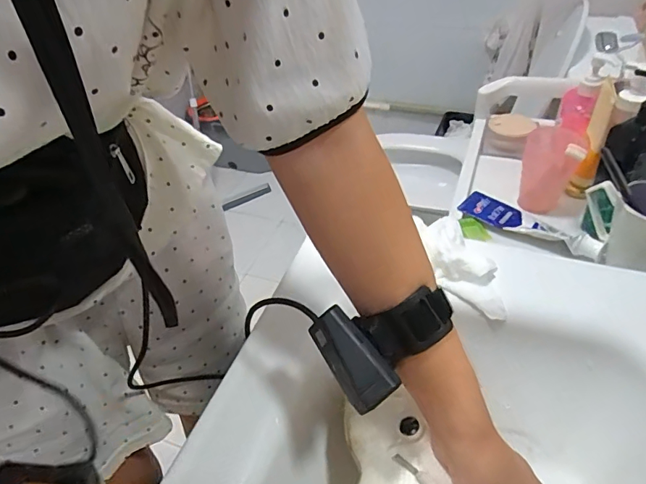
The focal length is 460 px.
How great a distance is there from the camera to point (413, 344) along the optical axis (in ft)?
1.03

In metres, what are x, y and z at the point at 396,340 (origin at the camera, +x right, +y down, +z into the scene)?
(0.050, 0.067, 0.318)

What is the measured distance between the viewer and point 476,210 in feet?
2.25

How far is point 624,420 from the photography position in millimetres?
402

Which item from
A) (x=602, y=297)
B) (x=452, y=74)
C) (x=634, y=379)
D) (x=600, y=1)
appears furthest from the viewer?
(x=452, y=74)

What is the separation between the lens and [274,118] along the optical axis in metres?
0.27

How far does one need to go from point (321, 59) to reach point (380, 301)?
0.529ft

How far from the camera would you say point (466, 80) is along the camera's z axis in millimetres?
1680

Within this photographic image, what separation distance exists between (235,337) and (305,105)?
385 millimetres

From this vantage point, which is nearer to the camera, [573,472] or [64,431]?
[573,472]

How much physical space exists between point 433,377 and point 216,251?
0.32m

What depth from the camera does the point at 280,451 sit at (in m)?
0.37

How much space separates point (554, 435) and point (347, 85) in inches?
15.05

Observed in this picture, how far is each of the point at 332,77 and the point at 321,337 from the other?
171mm

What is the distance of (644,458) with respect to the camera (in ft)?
1.25

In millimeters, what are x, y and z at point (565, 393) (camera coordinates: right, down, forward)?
(233, 146, 446)

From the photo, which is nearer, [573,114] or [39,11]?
[39,11]

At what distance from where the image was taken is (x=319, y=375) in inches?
16.56

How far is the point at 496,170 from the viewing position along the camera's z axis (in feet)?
2.53

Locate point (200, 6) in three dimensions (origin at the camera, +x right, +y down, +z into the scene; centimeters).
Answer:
(-7.1, -13.7, 27.0)

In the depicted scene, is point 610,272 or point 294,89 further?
point 610,272

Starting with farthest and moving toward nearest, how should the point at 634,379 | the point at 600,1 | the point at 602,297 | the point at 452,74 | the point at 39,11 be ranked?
the point at 452,74 > the point at 600,1 > the point at 602,297 > the point at 634,379 > the point at 39,11

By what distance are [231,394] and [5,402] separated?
0.762 feet
